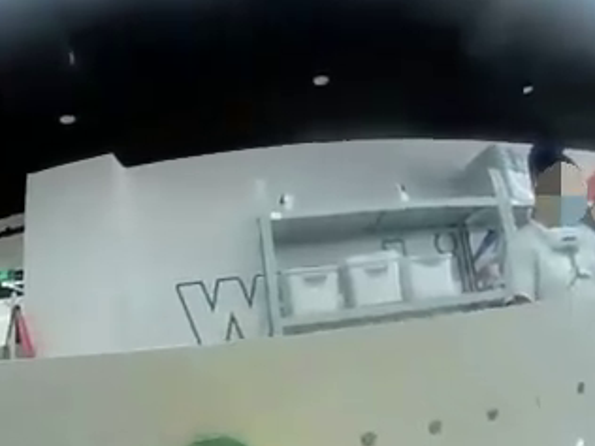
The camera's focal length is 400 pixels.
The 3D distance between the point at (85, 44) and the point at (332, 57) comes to one hundred forty-one centimetres.
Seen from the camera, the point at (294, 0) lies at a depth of one hundred eighty-eight centimetres.
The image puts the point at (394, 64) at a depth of two hundred forty-three centimetres.
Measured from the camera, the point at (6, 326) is two hundred eighty-eight centimetres away.
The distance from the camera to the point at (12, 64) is one hundred seventy centimetres.
